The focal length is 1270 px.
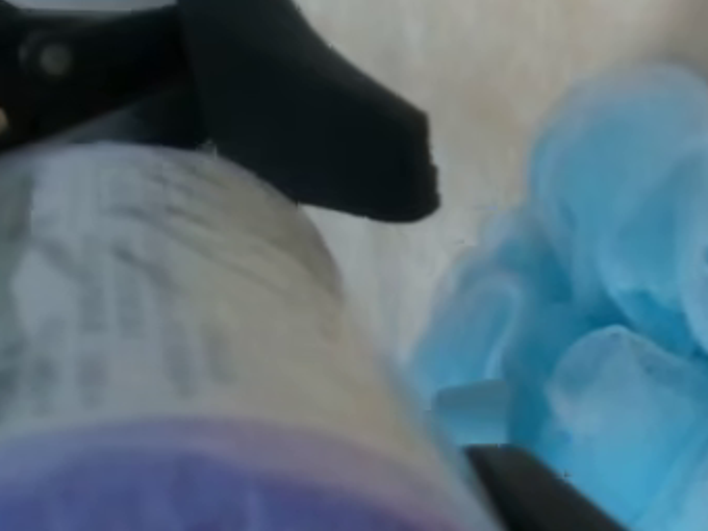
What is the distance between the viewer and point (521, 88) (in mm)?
555

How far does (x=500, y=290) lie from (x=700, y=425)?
0.059 m

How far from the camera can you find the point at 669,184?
0.285 m

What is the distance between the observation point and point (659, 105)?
0.294 meters

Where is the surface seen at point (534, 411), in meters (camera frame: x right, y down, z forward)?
(0.040, 0.032, 0.281)

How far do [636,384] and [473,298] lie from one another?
53 millimetres

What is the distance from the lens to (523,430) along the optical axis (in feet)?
0.919

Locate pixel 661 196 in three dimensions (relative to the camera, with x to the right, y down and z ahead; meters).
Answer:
(0.069, -0.015, 0.284)

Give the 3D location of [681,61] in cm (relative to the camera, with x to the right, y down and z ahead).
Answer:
(11.7, -7.3, 44.8)

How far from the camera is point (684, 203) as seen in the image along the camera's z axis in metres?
0.284

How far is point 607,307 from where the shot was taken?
0.960ft

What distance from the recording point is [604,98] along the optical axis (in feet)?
0.977

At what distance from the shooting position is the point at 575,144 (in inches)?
11.60

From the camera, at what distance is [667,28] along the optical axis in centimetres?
45.5
